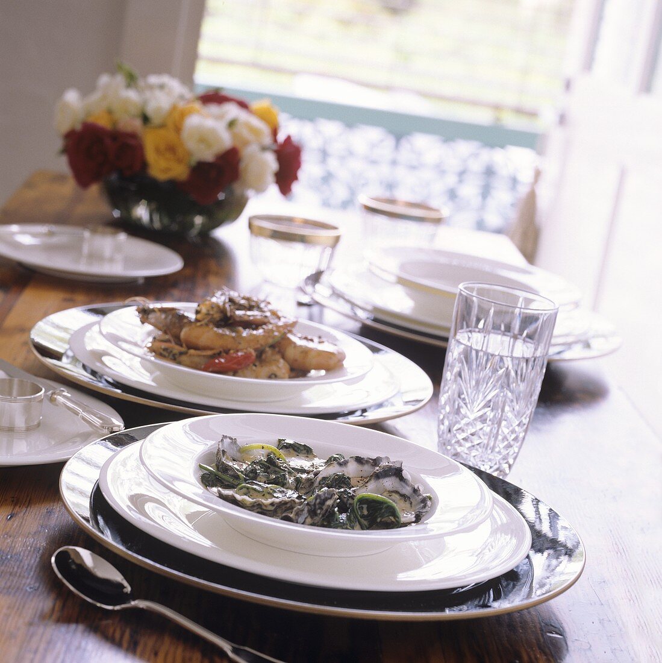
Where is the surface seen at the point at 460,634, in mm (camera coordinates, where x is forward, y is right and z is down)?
(557, 88, 206)

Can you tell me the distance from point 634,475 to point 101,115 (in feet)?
4.30

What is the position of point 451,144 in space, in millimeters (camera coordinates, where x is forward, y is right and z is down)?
(4938, 725, -1122)

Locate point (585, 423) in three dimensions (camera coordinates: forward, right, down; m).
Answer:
(1.04, 0.32, 0.12)

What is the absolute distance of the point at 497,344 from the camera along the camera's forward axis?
0.83 meters

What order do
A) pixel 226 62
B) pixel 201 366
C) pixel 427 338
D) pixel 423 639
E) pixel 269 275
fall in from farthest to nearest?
pixel 226 62 → pixel 269 275 → pixel 427 338 → pixel 201 366 → pixel 423 639

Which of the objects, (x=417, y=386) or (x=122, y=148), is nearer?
(x=417, y=386)

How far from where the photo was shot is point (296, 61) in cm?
522

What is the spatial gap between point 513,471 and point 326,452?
28 cm

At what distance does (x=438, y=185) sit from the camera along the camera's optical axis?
4.98m

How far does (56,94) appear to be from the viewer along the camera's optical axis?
3.37 meters

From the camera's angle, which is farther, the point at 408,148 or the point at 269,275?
the point at 408,148

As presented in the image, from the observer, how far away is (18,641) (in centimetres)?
49

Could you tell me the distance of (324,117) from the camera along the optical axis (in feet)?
15.8

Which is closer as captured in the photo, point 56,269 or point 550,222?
point 56,269

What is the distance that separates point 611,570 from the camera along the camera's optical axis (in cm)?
69

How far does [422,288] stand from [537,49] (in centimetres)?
453

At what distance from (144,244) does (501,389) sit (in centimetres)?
94

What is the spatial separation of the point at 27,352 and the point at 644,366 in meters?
2.31

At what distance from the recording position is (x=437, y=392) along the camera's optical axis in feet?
3.49

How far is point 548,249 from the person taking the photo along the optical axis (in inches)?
171

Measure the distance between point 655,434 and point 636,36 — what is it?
9.70ft

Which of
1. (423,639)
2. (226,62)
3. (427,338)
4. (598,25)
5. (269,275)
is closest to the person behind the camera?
(423,639)
